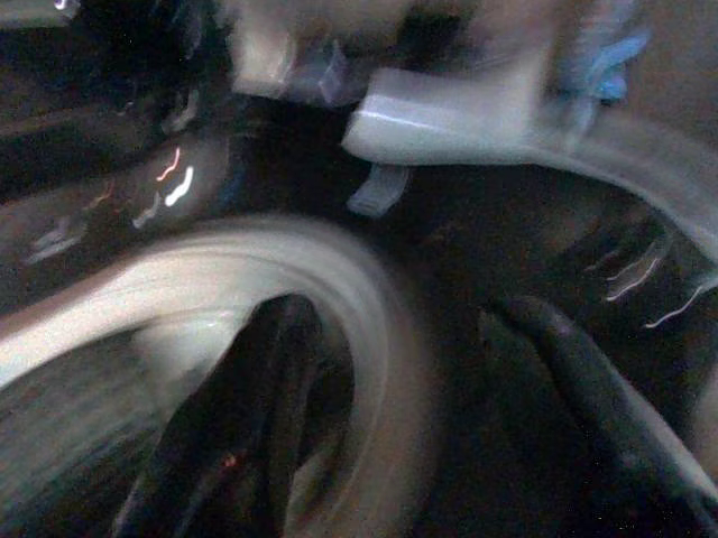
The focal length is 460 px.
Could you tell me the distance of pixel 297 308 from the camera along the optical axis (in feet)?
0.29

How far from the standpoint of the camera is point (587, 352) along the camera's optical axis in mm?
71

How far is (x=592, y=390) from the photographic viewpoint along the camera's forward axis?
6.3 centimetres

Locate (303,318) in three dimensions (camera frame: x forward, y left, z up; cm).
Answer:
(8.8, 1.1, -0.8)

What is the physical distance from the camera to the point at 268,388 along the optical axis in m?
0.07

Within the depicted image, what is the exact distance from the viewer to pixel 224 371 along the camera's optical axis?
0.229 ft

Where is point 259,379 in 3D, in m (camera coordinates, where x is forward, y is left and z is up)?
(0.069, 0.015, -0.016)

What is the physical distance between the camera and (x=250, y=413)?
64mm

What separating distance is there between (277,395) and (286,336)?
13 mm

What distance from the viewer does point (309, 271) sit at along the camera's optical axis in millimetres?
423

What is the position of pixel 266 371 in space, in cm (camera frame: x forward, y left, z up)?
(7.0, 1.5, -1.5)

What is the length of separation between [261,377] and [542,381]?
4.4 cm

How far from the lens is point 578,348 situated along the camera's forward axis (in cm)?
7.1

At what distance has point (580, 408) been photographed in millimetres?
62
